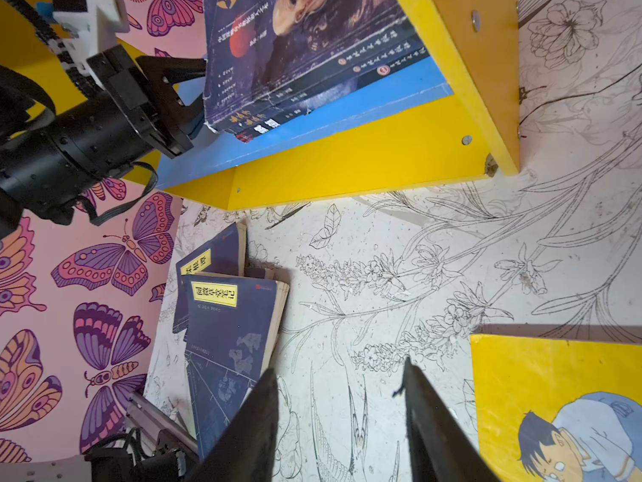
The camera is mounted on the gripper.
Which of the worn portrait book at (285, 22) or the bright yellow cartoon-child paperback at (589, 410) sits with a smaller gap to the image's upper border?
The worn portrait book
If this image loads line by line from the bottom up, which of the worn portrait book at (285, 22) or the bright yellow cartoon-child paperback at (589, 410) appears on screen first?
The bright yellow cartoon-child paperback
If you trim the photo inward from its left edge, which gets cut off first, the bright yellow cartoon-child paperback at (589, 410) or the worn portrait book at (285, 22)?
The worn portrait book
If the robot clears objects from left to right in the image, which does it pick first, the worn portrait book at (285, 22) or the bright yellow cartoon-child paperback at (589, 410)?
The worn portrait book
